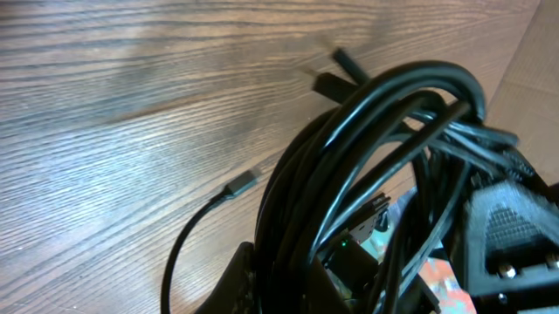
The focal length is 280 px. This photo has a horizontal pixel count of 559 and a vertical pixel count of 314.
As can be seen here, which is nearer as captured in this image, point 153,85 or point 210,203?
point 153,85

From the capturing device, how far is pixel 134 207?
23.0 cm

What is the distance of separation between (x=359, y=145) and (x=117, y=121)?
17.0cm

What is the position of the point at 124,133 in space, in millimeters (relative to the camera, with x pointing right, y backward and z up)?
(-109, -197, 16)

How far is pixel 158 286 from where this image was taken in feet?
0.959

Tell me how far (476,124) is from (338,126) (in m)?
0.061

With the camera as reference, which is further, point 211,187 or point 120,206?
point 211,187

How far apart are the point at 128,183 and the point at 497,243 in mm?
241

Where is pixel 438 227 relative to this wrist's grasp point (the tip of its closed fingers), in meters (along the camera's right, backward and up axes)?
(0.076, -0.039, 0.000)

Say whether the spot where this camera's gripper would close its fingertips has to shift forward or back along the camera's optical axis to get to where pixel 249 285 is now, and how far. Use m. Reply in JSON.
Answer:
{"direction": "back", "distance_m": 0.028}

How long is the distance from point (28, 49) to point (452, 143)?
207mm

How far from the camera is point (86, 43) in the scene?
0.522 feet

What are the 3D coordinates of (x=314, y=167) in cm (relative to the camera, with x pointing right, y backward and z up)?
(1.1, -8.7, -0.3)

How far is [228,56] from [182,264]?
21.9 centimetres

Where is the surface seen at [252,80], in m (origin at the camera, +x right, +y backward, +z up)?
(-0.023, -0.241, 0.065)

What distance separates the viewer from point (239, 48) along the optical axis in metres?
0.219

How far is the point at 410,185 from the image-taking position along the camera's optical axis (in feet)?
2.094

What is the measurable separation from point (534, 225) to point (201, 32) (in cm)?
22.3

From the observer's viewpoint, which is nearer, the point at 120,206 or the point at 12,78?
the point at 12,78

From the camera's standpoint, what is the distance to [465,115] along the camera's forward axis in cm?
10.5

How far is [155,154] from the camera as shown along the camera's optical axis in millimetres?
219

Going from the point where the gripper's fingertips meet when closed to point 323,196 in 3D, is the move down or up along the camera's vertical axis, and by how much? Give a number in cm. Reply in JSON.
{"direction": "up", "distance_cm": 2.2}

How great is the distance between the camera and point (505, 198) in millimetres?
129

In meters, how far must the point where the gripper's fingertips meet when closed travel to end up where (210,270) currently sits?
0.273

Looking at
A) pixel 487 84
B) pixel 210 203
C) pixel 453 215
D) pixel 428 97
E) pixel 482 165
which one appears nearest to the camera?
pixel 428 97

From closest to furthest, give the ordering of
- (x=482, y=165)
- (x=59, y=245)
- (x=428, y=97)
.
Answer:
(x=428, y=97) → (x=482, y=165) → (x=59, y=245)

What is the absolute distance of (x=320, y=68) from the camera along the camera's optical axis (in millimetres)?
284
